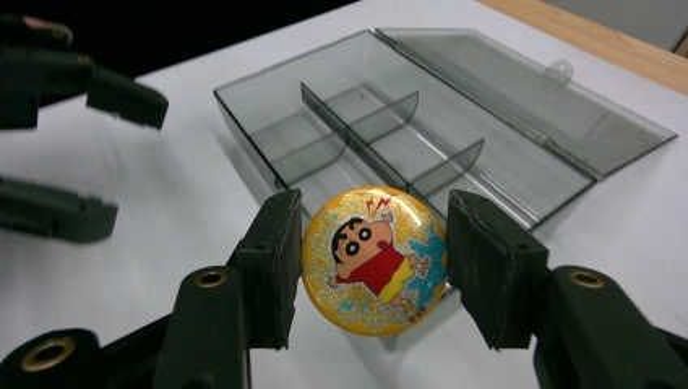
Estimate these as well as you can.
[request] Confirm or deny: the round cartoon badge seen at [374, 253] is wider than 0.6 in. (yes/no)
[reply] Yes.
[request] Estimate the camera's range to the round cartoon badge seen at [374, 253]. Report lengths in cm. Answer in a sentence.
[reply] From where the picture was taken, the round cartoon badge seen at [374, 253] is about 8.7 cm away.
